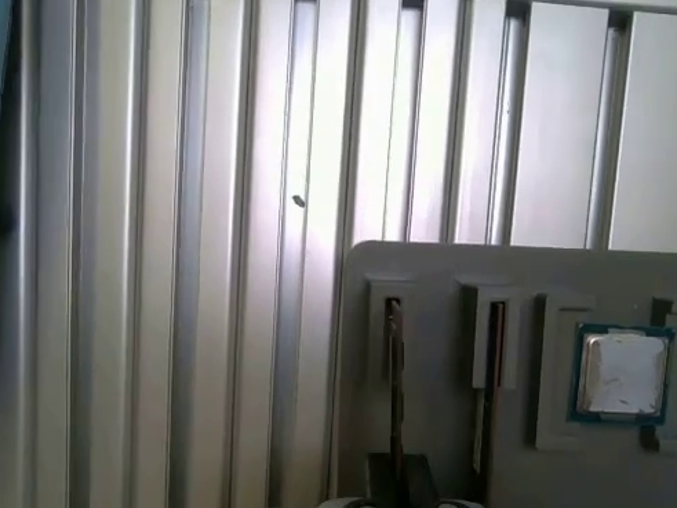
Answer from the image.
Operator: From where this photo was taken, how far away is the square silver processor chip? Measure in metres.
Robot: Roughly 0.197 m.
Operator: How wide does the square silver processor chip measure? Measure in metres.
Robot: It's about 0.032 m across.
